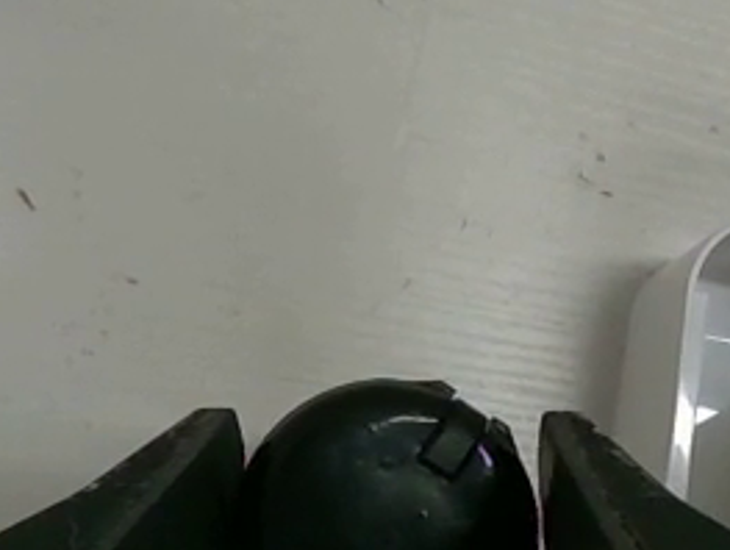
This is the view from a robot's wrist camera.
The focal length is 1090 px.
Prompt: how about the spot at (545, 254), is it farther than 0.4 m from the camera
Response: no

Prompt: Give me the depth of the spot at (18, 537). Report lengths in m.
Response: 0.099 m

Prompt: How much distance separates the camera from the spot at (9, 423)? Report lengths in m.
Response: 0.240 m

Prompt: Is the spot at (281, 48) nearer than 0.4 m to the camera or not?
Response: yes

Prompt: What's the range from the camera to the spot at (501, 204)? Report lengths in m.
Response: 0.257 m

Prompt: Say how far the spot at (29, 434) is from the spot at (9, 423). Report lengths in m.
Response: 0.005 m

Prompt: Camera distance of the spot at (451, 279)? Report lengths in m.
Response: 0.253 m

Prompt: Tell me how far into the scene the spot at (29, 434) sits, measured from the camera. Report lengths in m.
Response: 0.239 m

